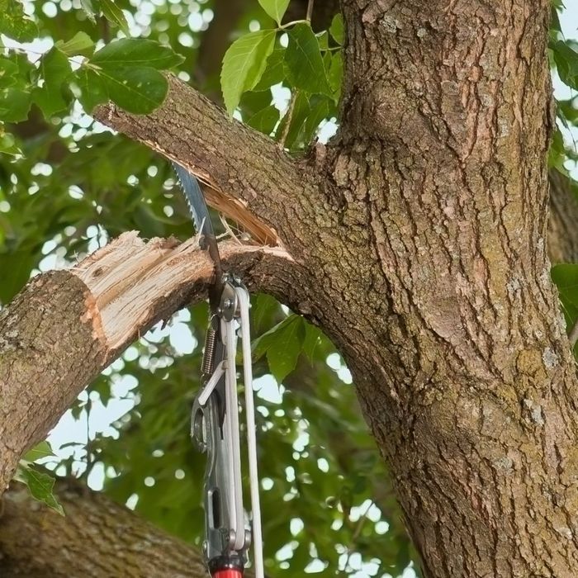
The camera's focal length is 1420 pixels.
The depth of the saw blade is 145 centimetres.
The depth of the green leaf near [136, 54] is 124 centimetres.
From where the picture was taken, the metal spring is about 142 centimetres away.
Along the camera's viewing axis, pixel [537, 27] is 150 centimetres out.
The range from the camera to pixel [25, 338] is 132 centimetres.
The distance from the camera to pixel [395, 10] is 148 centimetres.
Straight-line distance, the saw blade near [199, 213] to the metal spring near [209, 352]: 14 centimetres.
